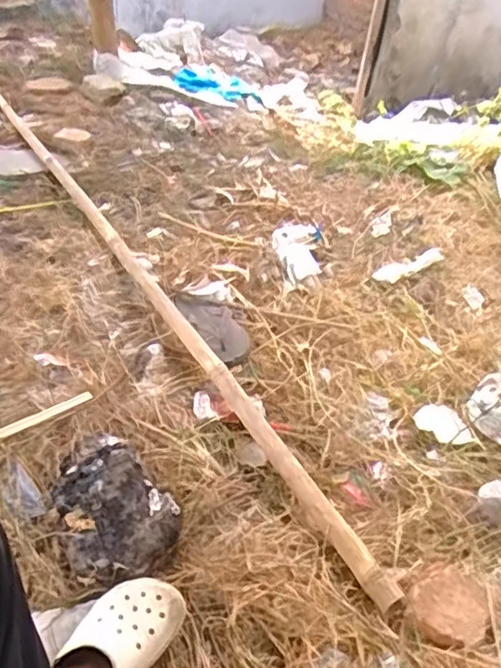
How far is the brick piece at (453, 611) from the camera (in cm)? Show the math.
Edges: (408, 608), (489, 608)
True size ≈ 11.0 cm
Apparent size = 489 − 408 = 81 px
Focal length ≈ 610 px
Distance from the camera = focal length × true size ÷ apparent size = 610 × 11.0 ÷ 81 = 82.8 cm
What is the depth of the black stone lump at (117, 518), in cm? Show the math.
Edges: (106, 433), (106, 585)
True size ≈ 23.0 cm
Apparent size = 585 − 433 = 152 px
Distance from the camera = focal length × true size ÷ apparent size = 610 × 23.0 ÷ 152 = 92.3 cm
